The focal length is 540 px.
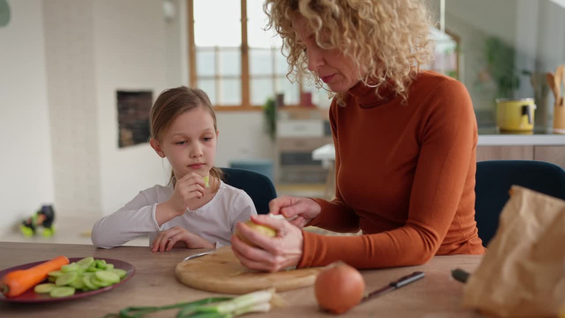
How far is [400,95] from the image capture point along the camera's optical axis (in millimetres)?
1299

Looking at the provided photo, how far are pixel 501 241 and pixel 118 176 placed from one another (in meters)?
5.18

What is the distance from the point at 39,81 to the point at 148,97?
1.76m

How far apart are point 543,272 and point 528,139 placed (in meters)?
2.14

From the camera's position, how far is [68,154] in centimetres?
505

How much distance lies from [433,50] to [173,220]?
0.89 meters

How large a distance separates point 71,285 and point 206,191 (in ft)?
2.45

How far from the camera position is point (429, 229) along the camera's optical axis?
1.11m

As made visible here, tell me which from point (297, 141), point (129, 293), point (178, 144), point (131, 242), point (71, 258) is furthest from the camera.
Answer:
point (297, 141)

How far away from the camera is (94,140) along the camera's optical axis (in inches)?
200

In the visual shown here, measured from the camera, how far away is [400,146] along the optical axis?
126 cm

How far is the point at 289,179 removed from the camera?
7.23 metres

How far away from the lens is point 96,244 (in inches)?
53.0

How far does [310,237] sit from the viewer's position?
1.04 metres

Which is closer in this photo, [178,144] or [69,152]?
[178,144]

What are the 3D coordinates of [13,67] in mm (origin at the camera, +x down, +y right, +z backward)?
(-725, -2140, -4301)

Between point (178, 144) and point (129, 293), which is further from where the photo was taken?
point (178, 144)

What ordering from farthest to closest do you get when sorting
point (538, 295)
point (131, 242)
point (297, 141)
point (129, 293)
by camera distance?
point (297, 141) > point (131, 242) > point (129, 293) > point (538, 295)

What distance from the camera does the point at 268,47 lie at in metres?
7.74

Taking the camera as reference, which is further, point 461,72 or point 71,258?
point 461,72

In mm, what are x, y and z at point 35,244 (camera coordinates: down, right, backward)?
(215, -623, -1366)

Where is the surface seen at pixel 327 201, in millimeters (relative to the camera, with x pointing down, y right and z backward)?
(114, 122, -1467)

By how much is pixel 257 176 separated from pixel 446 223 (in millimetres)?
720
